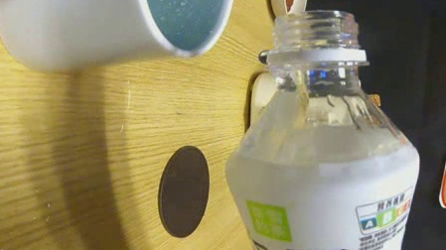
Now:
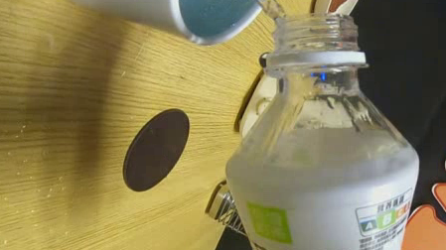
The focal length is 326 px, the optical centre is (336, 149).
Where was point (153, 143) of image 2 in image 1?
[178, 186]
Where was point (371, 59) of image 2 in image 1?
hidden
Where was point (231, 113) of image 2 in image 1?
[238, 133]
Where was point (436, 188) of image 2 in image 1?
out of view
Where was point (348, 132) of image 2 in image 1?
moved
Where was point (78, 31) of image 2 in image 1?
[59, 99]
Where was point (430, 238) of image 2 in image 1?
out of view
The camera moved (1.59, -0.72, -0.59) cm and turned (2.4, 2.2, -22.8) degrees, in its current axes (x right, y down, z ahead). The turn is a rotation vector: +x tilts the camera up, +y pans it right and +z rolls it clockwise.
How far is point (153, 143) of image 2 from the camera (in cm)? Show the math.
Match in image 1: (178, 186)
Lens distortion: too large to triangulate
Depth ≈ 32.4 cm
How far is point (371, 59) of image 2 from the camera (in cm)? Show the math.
Match in image 1: hidden, so can't triangulate
Depth ≈ 74.1 cm
